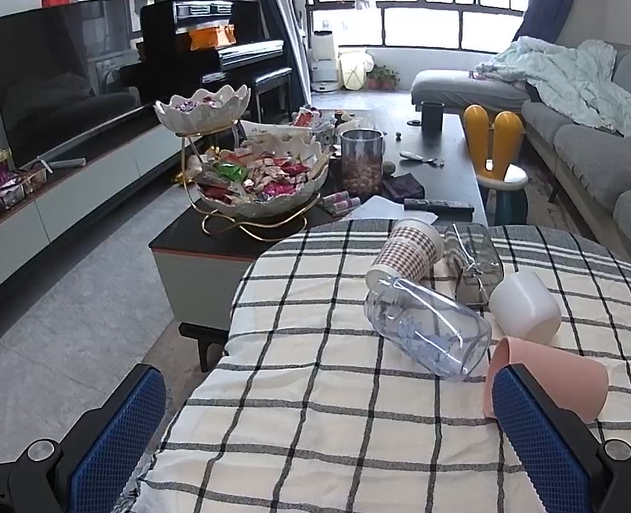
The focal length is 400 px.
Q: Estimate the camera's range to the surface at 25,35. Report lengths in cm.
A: 120 cm
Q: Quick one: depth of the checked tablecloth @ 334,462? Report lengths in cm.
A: 30 cm
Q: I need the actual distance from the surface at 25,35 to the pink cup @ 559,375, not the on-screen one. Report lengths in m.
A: 2.08 m
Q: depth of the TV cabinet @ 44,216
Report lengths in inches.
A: 51 in
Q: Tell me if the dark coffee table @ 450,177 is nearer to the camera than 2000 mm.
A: yep
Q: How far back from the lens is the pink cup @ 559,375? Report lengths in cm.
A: 27 cm
